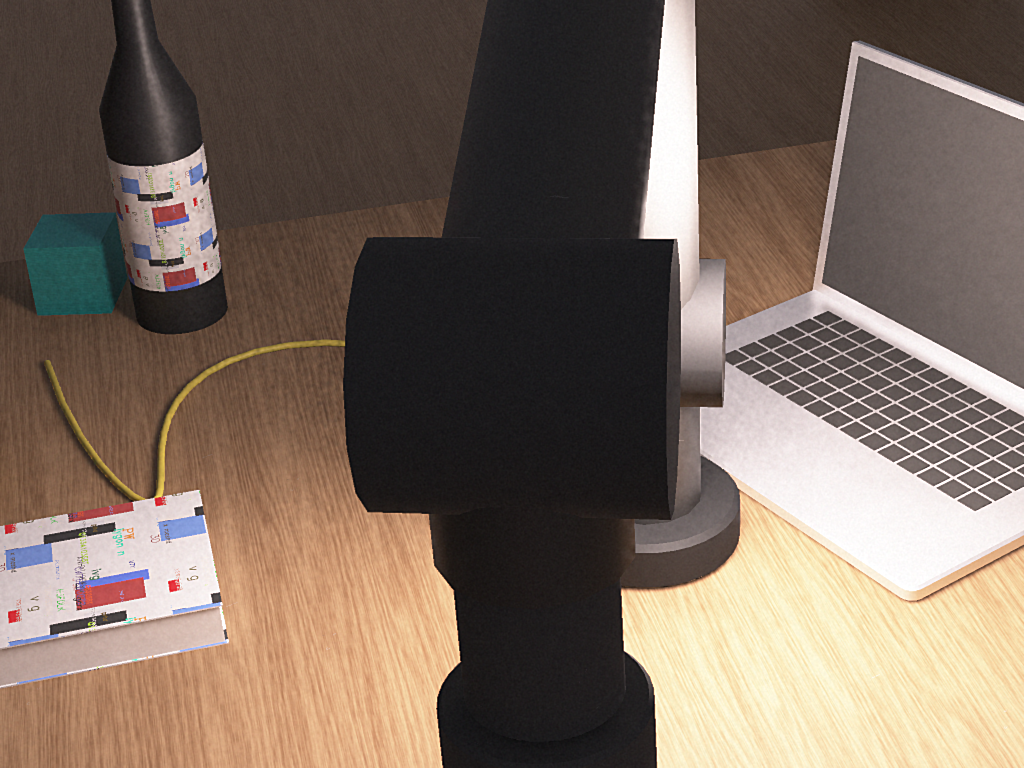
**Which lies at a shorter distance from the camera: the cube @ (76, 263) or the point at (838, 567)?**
The point at (838, 567) sits closer.

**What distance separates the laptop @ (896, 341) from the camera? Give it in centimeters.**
Looks like 146 centimetres.

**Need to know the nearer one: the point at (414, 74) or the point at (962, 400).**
That's the point at (962, 400).

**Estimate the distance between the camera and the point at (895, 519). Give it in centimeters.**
The camera is 126 centimetres from the point at (895, 519).

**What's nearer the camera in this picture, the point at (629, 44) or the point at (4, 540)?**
The point at (629, 44) is closer.

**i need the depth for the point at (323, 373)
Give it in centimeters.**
Roughly 149 centimetres.

